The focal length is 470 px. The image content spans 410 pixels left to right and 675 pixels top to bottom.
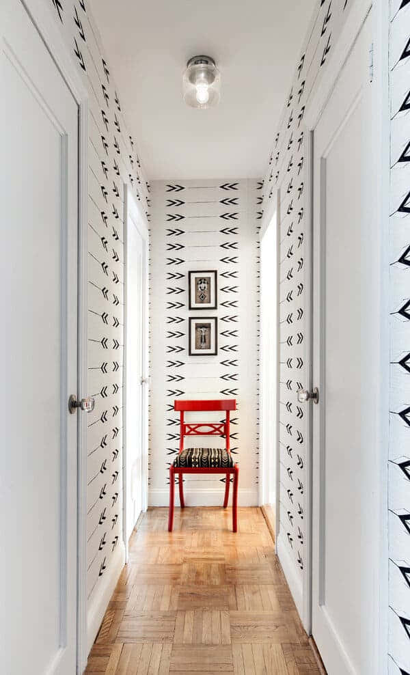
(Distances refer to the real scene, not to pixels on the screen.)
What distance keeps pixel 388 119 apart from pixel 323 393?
0.94m

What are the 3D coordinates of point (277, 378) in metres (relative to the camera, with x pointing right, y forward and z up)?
(0.43, 2.78, -0.24)

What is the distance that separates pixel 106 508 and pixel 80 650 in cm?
60

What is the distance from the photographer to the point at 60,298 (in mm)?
1456

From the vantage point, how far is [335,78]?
1.45m

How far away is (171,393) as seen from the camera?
3650mm

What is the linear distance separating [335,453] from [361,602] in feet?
1.39

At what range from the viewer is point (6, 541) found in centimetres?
106

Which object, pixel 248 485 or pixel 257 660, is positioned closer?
pixel 257 660

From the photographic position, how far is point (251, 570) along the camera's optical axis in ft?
8.07

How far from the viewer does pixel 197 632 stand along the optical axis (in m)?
1.88

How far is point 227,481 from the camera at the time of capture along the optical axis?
337 centimetres

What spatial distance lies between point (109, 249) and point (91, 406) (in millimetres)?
909

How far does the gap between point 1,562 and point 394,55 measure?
1.36 meters

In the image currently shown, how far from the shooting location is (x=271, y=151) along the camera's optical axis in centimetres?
309

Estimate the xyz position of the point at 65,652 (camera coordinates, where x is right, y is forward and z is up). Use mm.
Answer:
(-432, 1455, -977)

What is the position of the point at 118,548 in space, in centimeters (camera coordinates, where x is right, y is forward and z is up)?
(-44, 238, -108)

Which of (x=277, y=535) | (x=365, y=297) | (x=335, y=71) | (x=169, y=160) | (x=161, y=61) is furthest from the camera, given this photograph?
(x=169, y=160)

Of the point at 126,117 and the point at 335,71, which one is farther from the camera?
the point at 126,117

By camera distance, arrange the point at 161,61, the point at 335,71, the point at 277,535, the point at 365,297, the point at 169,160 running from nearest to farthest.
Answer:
the point at 365,297 < the point at 335,71 < the point at 161,61 < the point at 277,535 < the point at 169,160

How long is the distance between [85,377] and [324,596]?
1143mm

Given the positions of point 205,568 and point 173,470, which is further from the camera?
point 173,470

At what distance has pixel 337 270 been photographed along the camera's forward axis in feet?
4.90
